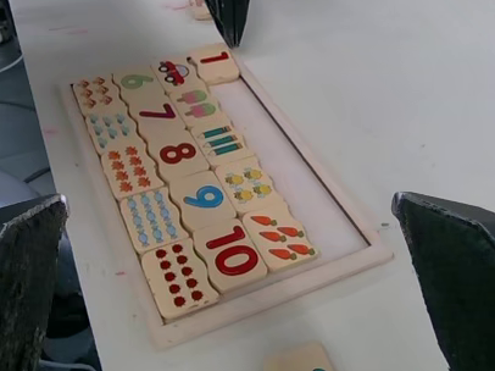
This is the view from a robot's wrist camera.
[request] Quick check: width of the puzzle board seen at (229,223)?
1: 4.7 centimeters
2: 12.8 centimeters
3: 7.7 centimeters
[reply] 2
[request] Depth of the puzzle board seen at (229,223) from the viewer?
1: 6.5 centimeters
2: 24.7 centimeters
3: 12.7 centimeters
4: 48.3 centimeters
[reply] 2
